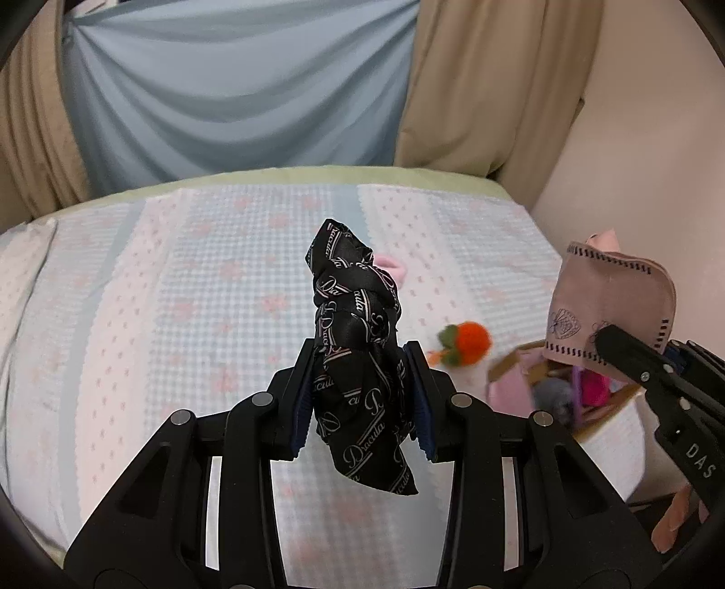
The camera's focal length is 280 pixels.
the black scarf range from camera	9 centimeters
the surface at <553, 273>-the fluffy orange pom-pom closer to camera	The fluffy orange pom-pom
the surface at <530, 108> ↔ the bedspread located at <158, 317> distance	109 centimeters
